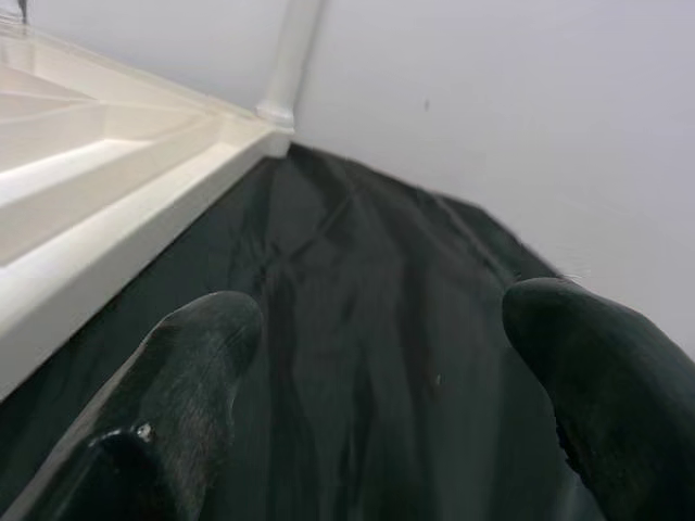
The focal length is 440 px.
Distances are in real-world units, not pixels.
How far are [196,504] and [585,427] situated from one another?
2.46 inches

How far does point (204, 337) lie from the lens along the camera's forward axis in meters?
0.074

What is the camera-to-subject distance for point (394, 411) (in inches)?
6.66

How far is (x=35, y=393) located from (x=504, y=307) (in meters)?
0.137

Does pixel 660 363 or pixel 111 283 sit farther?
pixel 111 283

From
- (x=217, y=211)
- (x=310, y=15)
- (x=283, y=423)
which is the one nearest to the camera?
(x=283, y=423)

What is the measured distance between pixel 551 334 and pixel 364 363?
0.119m

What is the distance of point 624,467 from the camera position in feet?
0.211

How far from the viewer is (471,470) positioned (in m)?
0.153

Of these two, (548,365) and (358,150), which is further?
(358,150)

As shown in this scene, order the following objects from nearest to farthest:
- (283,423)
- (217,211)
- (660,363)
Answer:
1. (660,363)
2. (283,423)
3. (217,211)

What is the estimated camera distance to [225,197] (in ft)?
1.053

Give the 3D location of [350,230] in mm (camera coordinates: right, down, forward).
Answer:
(1, -18, 338)

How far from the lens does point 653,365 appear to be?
6.5cm

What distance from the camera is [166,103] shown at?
42.9cm

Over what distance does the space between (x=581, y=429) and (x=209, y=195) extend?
26.6 centimetres

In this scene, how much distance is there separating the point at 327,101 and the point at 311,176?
136 mm

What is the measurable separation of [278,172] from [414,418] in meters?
0.303

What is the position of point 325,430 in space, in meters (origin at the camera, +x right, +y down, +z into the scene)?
(-0.008, 0.060, 0.151)

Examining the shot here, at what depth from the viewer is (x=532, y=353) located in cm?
8.9

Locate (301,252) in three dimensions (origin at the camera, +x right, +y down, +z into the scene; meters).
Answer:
(-0.029, -0.001, 0.276)

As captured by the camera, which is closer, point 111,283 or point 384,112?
point 111,283

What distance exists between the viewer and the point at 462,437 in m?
0.166
